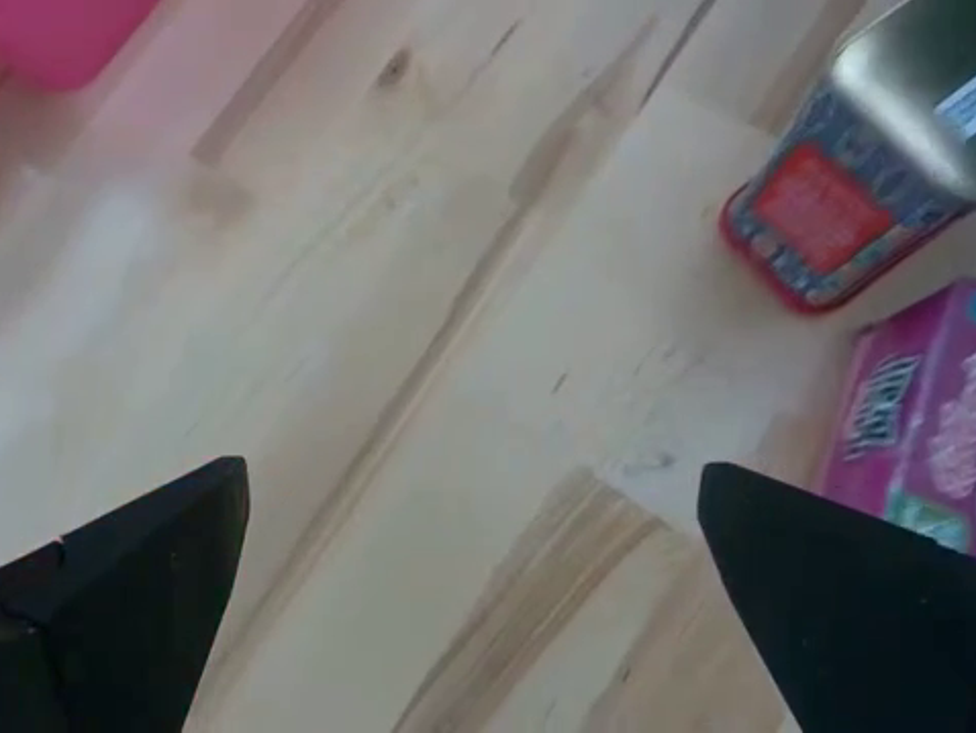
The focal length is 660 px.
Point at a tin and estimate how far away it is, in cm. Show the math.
Pixel: (870, 162)
Opposite edges: (845, 42), (958, 218)
Span in pixels = √((958 − 845)² + (218 − 42)²) = 209 px
Physical span ≈ 4.4 cm
Depth = focal length × physical span / span in pixels = 660 × 4.4 / 209 = 13.9 cm
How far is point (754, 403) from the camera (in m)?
0.203
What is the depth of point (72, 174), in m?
0.250
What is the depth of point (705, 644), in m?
0.191
